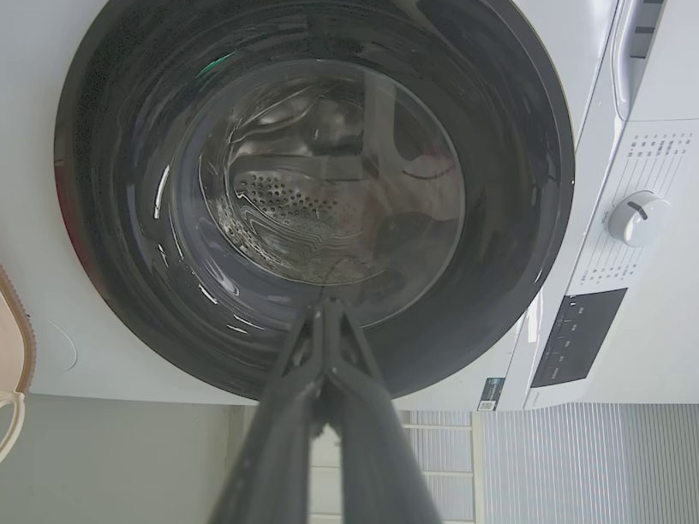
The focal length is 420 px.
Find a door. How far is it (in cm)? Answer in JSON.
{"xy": [130, 273], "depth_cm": 46.0}
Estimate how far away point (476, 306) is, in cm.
46.3
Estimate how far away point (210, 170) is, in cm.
47.6
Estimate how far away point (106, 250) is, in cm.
44.4
